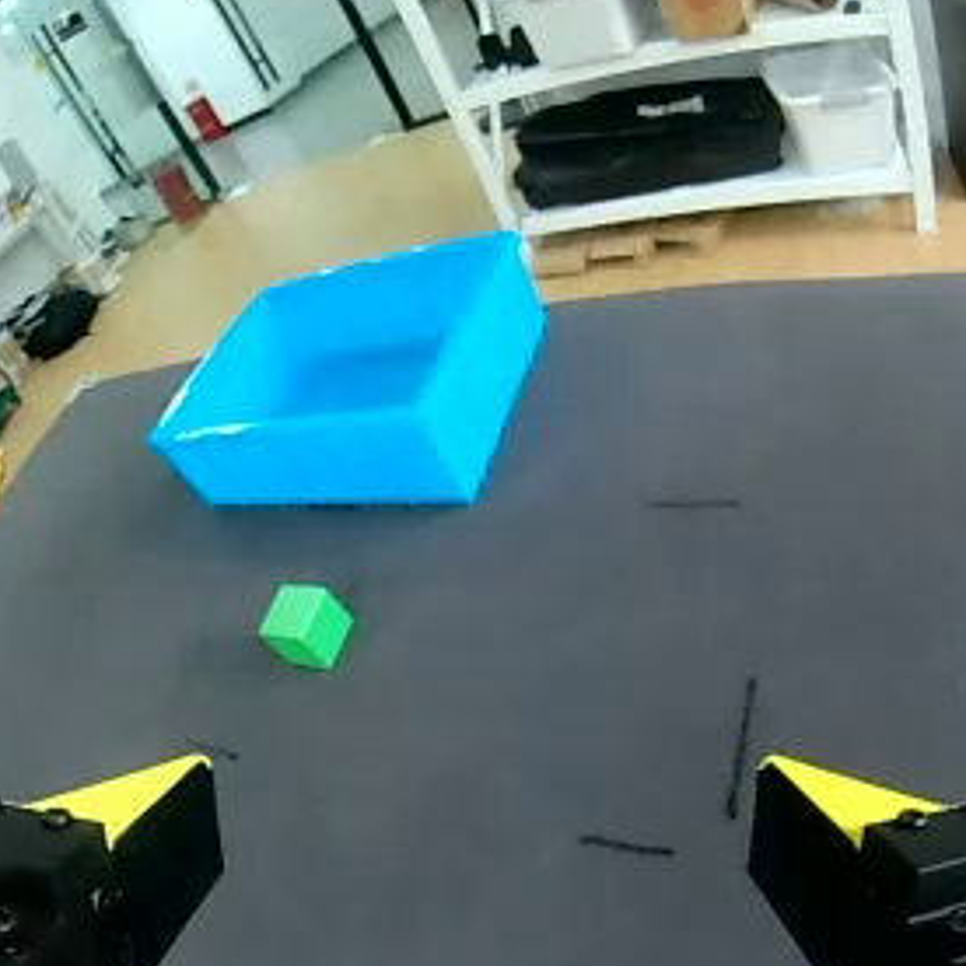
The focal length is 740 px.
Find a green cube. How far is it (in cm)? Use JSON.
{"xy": [306, 621], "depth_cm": 35.0}
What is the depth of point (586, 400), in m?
0.424
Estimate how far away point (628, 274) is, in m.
1.829
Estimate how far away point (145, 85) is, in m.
3.441
